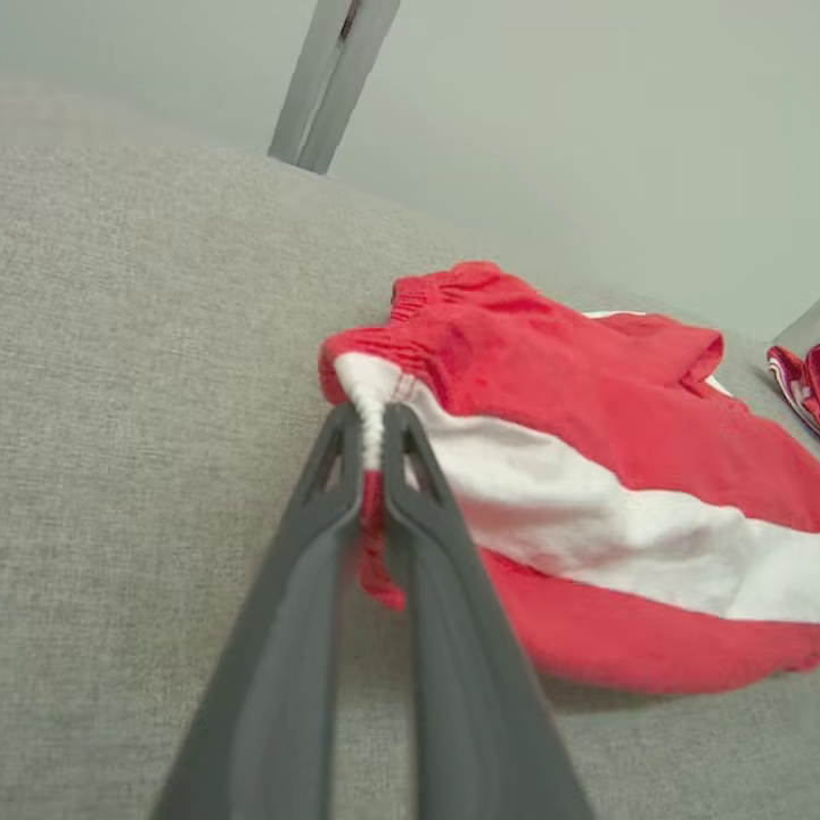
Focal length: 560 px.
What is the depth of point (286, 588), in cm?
6.7
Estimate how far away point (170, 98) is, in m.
0.604
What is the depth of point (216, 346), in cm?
21.0
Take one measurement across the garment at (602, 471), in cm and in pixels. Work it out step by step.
Actual size ≈ 19.8 cm
Opposite edges: (427, 275), (780, 670)
Size in pixels = √((780 - 427)² + (670 - 275)²) = 530 px
